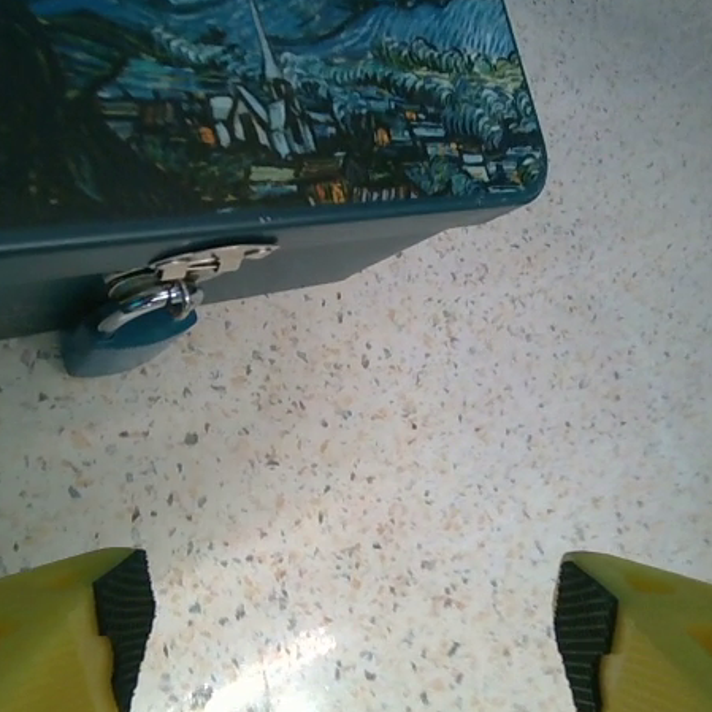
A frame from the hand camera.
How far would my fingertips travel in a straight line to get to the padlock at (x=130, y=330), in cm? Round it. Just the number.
7
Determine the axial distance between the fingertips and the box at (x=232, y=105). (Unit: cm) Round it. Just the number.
4
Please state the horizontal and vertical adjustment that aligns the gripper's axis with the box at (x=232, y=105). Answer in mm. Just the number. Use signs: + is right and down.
(-19, -64)
